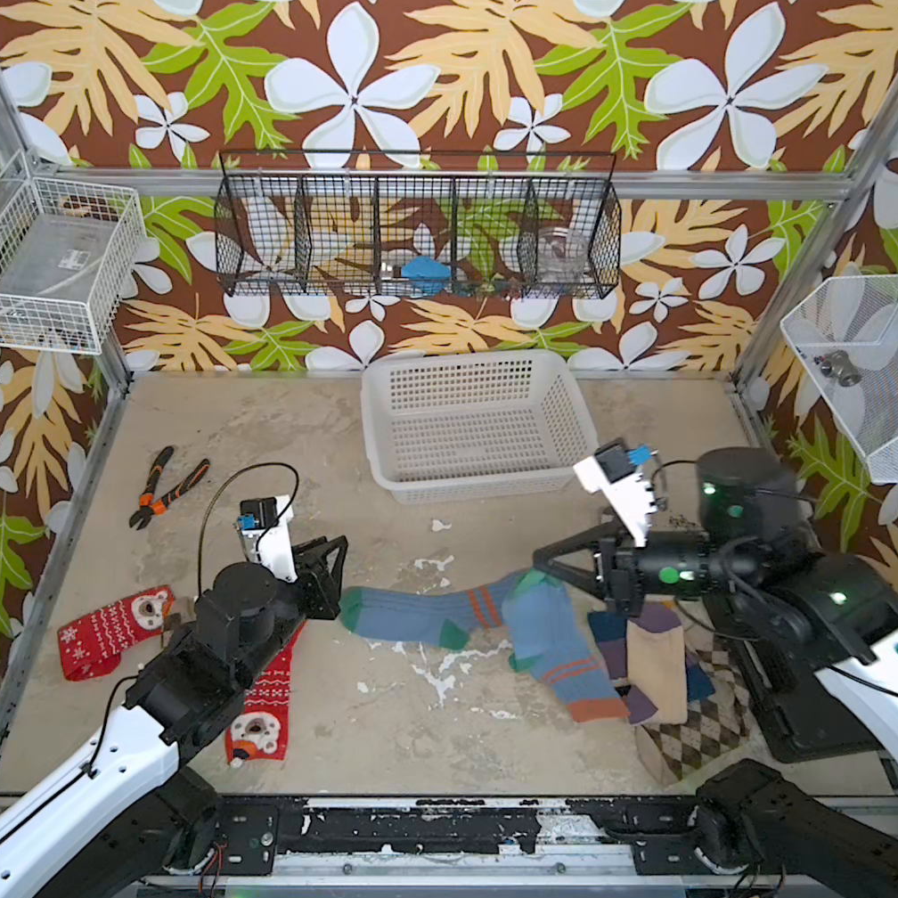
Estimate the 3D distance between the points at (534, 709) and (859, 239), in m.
0.836
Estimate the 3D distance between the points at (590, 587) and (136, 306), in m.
0.912
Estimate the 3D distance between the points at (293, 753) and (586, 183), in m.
0.865
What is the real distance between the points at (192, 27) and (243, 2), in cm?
7.4
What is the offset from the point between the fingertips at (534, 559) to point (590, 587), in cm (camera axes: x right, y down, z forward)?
4.4, 1.9, -3.8
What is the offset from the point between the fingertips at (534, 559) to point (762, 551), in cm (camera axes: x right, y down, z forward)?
14.5, -3.2, -14.1
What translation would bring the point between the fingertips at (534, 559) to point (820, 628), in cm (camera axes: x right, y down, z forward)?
16.3, 1.5, -18.0
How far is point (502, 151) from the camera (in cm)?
93.1
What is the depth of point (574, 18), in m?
0.796
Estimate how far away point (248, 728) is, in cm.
83.1
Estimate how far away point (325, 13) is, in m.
0.791
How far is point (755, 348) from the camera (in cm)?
119.7
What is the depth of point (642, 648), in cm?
88.6
